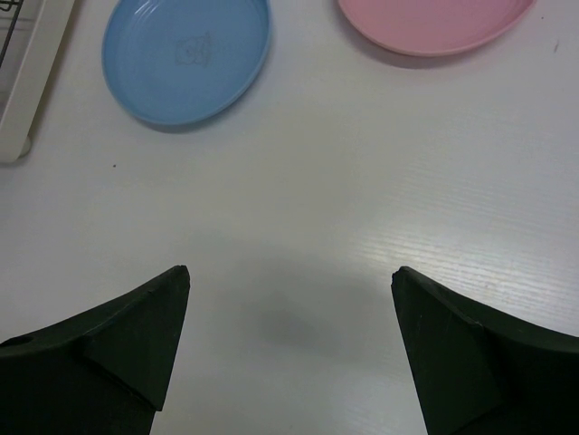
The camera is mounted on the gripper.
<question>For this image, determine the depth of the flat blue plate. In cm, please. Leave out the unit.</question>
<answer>40.2</answer>
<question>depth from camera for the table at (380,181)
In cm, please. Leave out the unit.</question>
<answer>33.8</answer>
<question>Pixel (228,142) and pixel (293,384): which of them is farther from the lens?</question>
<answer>pixel (228,142)</answer>
